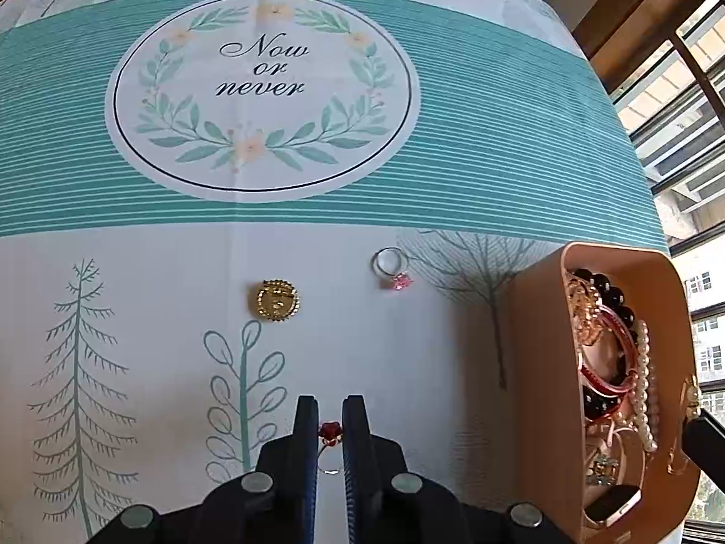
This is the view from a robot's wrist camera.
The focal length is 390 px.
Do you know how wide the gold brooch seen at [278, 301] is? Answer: About 1.9 cm.
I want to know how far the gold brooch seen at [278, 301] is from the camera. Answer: About 17.5 cm.
